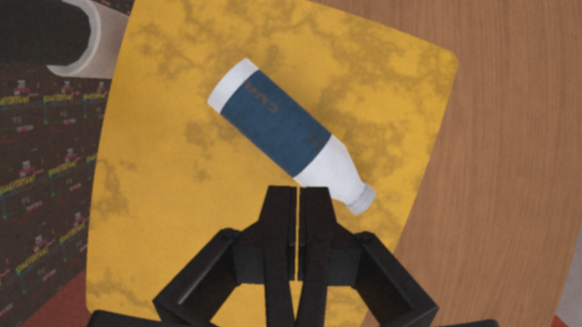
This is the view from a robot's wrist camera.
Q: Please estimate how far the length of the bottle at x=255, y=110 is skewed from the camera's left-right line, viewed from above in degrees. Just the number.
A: 42
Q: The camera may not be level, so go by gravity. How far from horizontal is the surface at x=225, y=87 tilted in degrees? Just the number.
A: 4
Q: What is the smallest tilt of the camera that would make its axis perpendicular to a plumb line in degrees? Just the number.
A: 78
